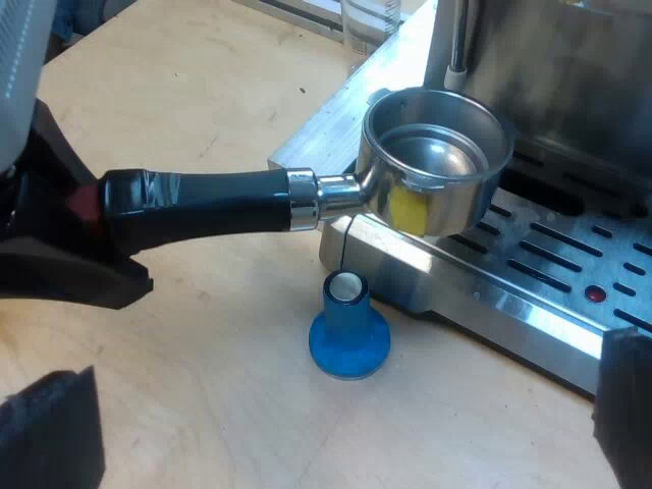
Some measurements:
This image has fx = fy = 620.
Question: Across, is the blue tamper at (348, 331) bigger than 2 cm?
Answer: yes

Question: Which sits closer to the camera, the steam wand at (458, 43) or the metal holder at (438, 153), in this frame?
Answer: the metal holder

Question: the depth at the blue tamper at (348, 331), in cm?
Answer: 35.3 cm

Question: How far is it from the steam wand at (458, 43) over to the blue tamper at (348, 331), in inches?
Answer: 7.4 in

